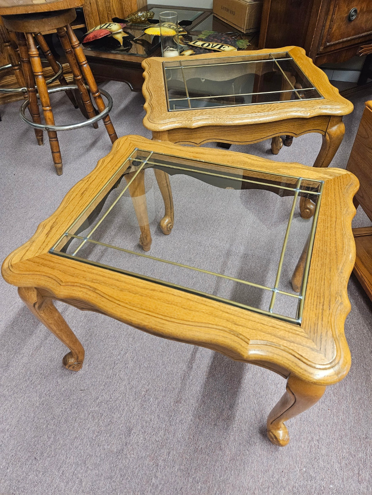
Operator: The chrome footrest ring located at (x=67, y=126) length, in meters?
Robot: 0.367
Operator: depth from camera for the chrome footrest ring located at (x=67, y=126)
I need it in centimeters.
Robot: 159.2
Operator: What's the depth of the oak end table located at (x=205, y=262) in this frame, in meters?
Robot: 0.923
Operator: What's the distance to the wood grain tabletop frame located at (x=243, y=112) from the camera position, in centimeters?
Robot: 117.1
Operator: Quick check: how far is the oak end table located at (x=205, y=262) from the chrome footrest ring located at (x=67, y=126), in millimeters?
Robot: 972
